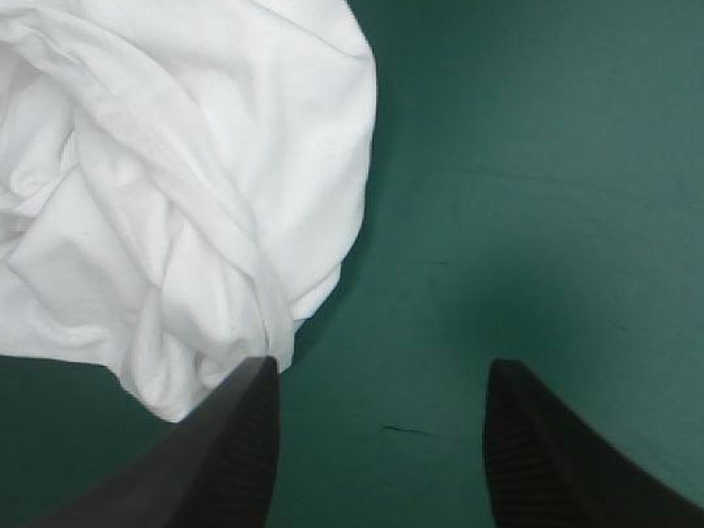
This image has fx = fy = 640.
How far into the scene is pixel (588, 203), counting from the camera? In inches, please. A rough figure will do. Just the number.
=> 11
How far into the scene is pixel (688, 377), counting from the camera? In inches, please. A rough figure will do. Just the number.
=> 10
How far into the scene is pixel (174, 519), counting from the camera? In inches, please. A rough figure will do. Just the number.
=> 3
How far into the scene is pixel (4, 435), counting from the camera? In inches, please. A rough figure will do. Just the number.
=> 14
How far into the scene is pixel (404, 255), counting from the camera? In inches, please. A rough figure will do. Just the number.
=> 11
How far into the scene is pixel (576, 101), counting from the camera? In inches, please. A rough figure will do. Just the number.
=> 11
